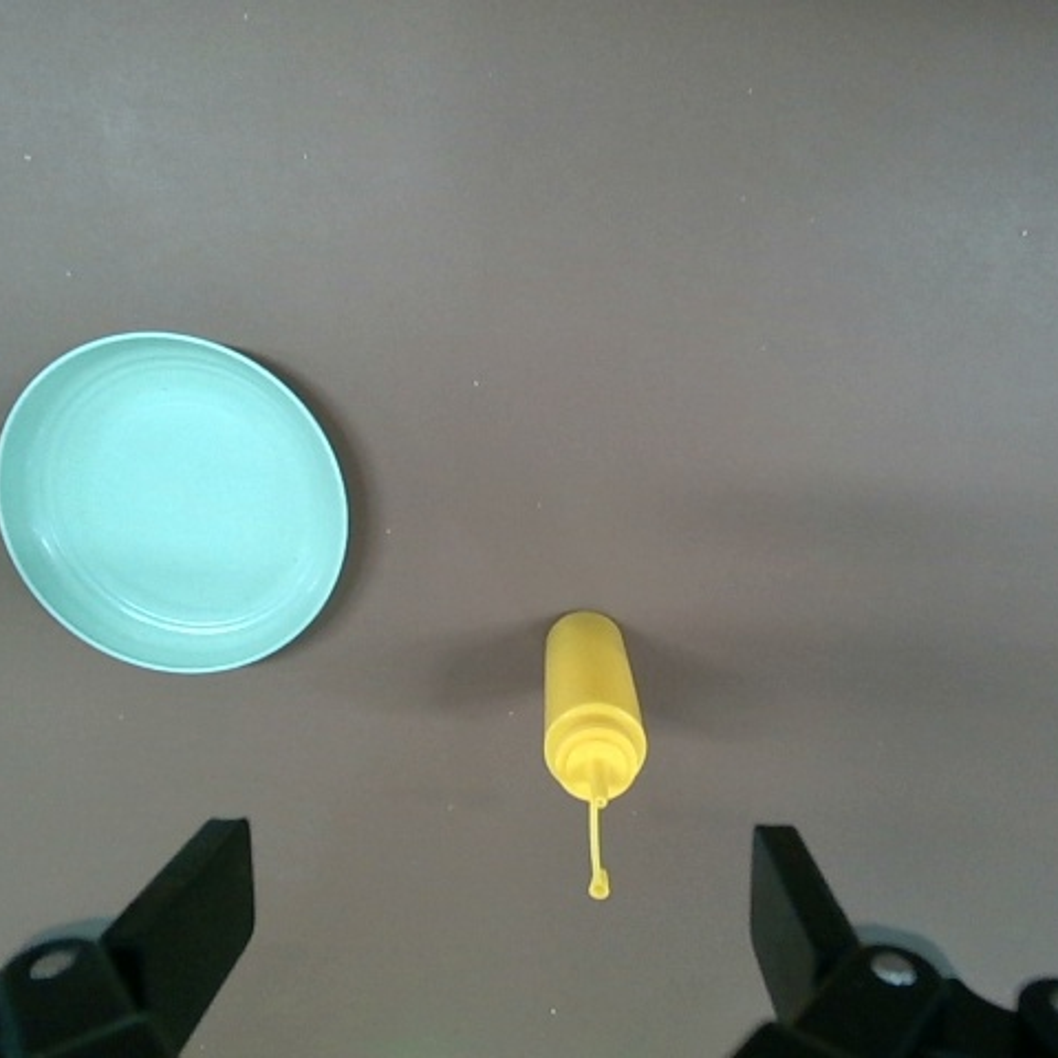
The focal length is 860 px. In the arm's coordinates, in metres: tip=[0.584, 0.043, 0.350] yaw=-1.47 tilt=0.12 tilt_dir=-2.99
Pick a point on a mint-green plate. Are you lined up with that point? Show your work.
Mint-green plate: at (170, 486)
Spot straight below the gripper: (537, 496)
Gap right in the picture ≈ -0.214 m
Gap up in the picture ≈ 0.010 m
Picture right, in the arm's axes = (cos(yaw), sin(yaw)) = (cos(-1.47), sin(-1.47)) = (0.101, -0.995)
Picture up, in the arm's axes = (-sin(yaw), cos(yaw)) = (0.995, 0.101)
Move = gap right × picture right + gap up × picture up = -0.214 × (0.101, -0.995) + 0.010 × (0.995, 0.101) = (-0.012, 0.214) m
Goal = tip + move = (0.584, 0.043) + (-0.012, 0.214) = (0.572, 0.257) m
Length of the move = √((-0.012)² + 0.214²) = 0.214 m
Lined up (within 0.02 m)? 0.214 ≥ 0.02, so no
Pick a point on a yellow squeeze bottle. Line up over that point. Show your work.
Yellow squeeze bottle: at (596, 743)
Spot straight below the gripper: (537, 496)
Gap right in the picture ≈ 0.027 m
Gap up in the picture ≈ -0.084 m
Picture right, in the arm's axes = (cos(yaw), sin(yaw)) = (cos(-1.47), sin(-1.47)) = (0.101, -0.995)
Picture up, in the arm's axes = (-sin(yaw), cos(yaw)) = (0.995, 0.101)
Move = gap right × picture right + gap up × picture up = 0.027 × (0.101, -0.995) + (-0.084) × (0.995, 0.101) = (-0.081, -0.035) m
Goal = tip + move = (0.584, 0.043) + (-0.081, -0.035) = (0.503, 0.008) m
Length of the move = √((-0.081)² + (-0.035)²) = 0.088 m
Lined up before moving (within 0.02 m)? 0.088 ≥ 0.02, so no
